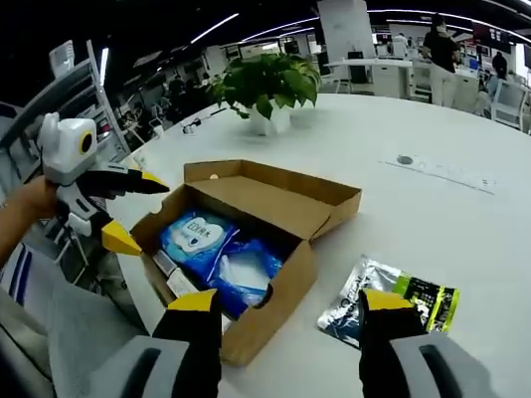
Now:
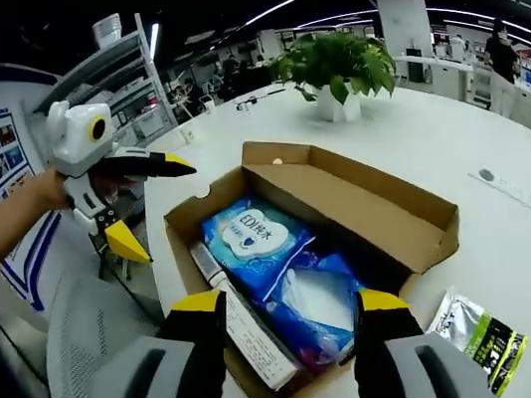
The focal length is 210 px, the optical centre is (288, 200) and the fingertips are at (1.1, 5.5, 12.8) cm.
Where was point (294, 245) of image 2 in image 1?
[225, 237]
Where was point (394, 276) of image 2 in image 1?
[292, 246]
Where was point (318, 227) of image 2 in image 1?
[241, 222]
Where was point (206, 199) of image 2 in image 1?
[160, 214]
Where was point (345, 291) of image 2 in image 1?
[262, 263]
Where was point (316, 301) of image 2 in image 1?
[242, 273]
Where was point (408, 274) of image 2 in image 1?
[299, 242]
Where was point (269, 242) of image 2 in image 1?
[209, 238]
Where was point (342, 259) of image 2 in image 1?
[258, 241]
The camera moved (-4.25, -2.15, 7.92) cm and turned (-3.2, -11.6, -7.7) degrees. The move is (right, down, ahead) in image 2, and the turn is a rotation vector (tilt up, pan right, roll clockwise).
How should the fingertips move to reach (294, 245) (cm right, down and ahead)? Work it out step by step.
Match in image 1: (225, 237)
Lens distortion: too large to triangulate
Depth by eye ≈ 23.9 cm
Right of the camera = (x - centre x) × depth / focal length = (294 - 288) × 23.9 / 210 = 0.7 cm
Down from the camera = (y - centre y) × depth / focal length = (245 - 200) × 23.9 / 210 = 5.1 cm
Offset = (right, down, depth) - fingertips = (0.7, 5.1, 23.9) - (1.1, 5.5, 12.8) = (-0.4, -0.4, 11.1) cm
Is that point where the fingertips would close? no
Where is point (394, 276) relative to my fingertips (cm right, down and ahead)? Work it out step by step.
Match in image 1: (292, 246)
Lens distortion: too large to triangulate
Depth by eye ≈ 15.4 cm
Right of the camera ≈ 9.0 cm
Down from the camera ≈ 6.4 cm
Offset = (right, down, depth) - fingertips = (9.0, 6.4, 15.4) - (1.1, 5.5, 12.8) = (7.9, 0.9, 2.6) cm
Is that point where the fingertips would close? no
